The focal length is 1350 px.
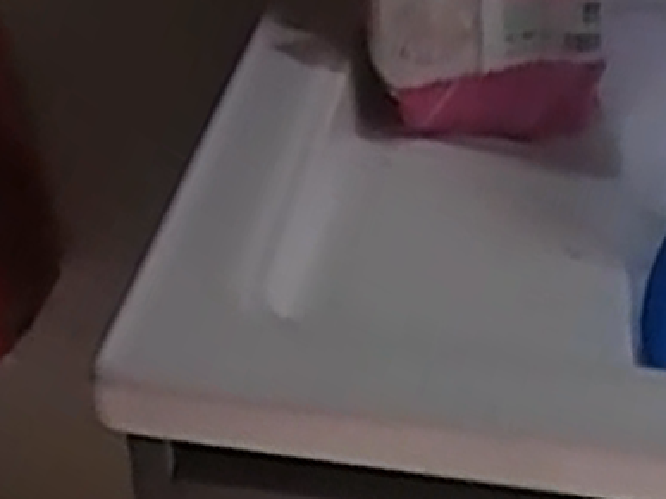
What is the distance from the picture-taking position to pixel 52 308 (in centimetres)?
121.5

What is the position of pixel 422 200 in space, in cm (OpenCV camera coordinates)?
(5.7, -3.1, 86.9)

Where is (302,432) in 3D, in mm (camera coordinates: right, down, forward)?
(-14, 87, 652)

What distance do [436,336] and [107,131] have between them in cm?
51.3

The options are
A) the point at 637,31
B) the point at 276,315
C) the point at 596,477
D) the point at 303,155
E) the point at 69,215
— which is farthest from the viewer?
the point at 69,215

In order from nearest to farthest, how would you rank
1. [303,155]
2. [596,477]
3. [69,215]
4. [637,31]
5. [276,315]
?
[596,477]
[276,315]
[303,155]
[637,31]
[69,215]

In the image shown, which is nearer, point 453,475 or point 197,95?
point 453,475

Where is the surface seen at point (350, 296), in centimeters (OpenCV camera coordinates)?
(1.0, 2.5, 73.4)

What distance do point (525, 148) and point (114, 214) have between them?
0.41 metres

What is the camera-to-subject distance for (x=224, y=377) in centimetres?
65.2

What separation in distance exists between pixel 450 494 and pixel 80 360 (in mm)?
624

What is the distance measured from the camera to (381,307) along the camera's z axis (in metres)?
0.73

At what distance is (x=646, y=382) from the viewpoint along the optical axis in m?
0.66

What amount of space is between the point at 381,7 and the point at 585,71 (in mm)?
151

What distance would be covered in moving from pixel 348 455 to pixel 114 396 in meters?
0.12

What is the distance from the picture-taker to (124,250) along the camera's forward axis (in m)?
1.19

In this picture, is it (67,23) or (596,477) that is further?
(67,23)

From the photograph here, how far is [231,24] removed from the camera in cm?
101.8

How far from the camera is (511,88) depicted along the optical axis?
91.9cm

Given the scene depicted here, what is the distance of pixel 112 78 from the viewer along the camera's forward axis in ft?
3.59

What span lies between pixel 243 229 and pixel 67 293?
0.50 meters

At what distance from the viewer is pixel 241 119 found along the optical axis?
83.1 centimetres

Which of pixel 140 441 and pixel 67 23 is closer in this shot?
pixel 140 441
